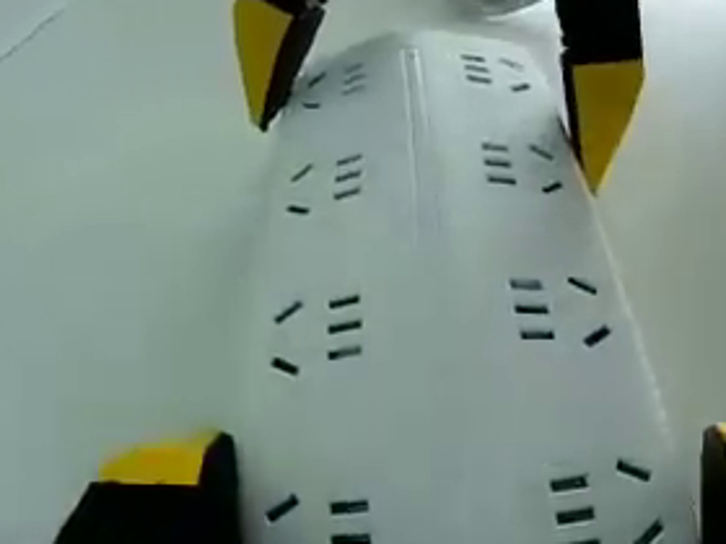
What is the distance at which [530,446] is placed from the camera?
0.09 meters

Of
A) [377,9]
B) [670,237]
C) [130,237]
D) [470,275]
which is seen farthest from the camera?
[377,9]

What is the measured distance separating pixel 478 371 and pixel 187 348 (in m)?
0.09

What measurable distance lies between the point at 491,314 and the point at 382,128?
0.226ft

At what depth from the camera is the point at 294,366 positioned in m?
0.11

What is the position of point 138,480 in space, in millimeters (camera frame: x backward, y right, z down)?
(-93, -43, 40)

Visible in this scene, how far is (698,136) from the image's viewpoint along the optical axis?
0.18 metres

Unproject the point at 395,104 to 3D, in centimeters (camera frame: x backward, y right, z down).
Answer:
(-15.9, 0.9, -5.0)

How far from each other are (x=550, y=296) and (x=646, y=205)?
7.6cm

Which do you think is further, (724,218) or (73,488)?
(724,218)

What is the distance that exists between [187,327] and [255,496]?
0.07 m

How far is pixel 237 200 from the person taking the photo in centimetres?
19.1

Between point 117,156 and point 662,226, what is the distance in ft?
0.70

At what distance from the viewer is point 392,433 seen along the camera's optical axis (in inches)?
3.87

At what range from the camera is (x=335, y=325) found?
0.394 ft

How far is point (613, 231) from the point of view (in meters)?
0.16

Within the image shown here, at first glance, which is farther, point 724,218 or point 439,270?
point 724,218

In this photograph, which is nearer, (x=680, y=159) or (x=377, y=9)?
(x=680, y=159)

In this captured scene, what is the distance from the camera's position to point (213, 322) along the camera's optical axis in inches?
6.36

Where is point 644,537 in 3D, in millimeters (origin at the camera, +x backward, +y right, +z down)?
(-80, 46, 49)

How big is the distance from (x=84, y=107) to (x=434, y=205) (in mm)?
208

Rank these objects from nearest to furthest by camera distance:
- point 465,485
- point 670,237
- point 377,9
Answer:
point 465,485, point 670,237, point 377,9

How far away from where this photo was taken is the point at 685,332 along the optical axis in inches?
5.30
